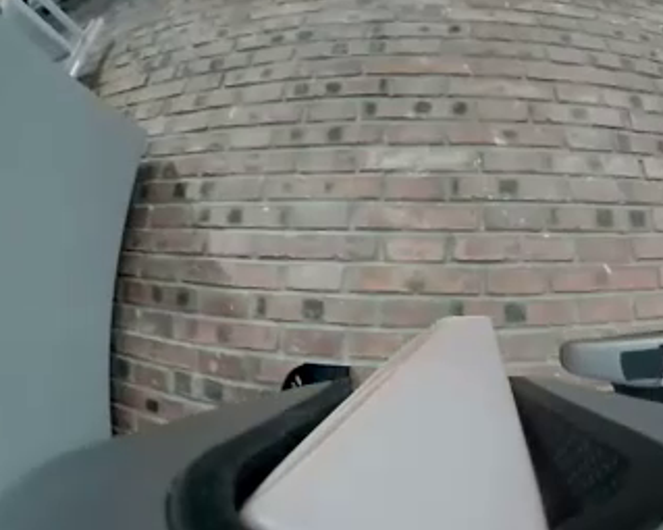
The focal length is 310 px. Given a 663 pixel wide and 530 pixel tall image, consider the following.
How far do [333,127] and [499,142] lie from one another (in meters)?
0.344

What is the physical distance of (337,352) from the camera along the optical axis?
56.6 centimetres

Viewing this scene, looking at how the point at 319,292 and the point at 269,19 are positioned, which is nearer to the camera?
the point at 319,292

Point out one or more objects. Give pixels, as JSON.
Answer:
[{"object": "folder", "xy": [431, 460]}]

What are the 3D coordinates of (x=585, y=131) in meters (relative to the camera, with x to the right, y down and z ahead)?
(0.508, -0.273, 0.467)

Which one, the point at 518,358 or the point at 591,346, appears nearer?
the point at 591,346

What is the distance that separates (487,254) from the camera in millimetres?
507

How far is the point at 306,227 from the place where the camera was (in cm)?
61.2

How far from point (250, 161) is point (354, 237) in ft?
0.959

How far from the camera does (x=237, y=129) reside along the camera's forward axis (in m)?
0.692

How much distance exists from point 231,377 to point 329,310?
240mm

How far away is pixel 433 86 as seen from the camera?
574mm

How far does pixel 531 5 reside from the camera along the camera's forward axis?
529 mm

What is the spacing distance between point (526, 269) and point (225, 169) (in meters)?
0.651

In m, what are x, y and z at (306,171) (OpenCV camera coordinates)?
(-0.054, -0.187, 0.628)

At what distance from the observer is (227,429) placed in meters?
0.083

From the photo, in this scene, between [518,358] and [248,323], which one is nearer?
[518,358]

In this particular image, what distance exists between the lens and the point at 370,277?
0.564m
